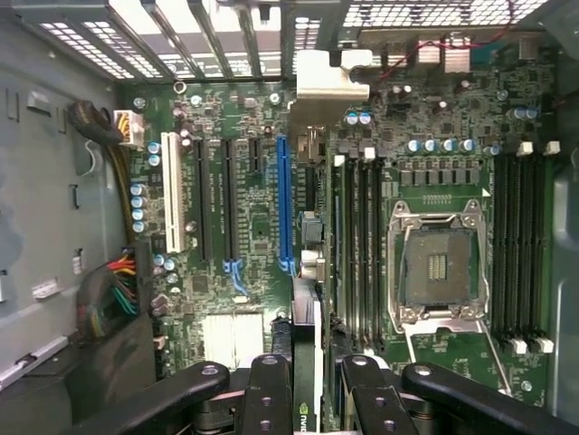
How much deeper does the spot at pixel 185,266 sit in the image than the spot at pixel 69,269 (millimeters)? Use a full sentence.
The front-to-back separation from the spot at pixel 69,269 back to the spot at pixel 185,266 is 69 millimeters.

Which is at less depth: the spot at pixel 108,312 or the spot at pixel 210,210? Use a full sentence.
Of the spot at pixel 108,312 and the spot at pixel 210,210, the camera is closer to the spot at pixel 108,312.

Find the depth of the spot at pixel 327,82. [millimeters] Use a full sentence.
From the lens, the spot at pixel 327,82 is about 114 millimeters away.

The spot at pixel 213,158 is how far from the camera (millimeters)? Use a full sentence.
The camera sees the spot at pixel 213,158 at a depth of 264 millimeters.

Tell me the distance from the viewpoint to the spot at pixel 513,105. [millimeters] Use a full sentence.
The spot at pixel 513,105 appears at a camera distance of 266 millimeters.

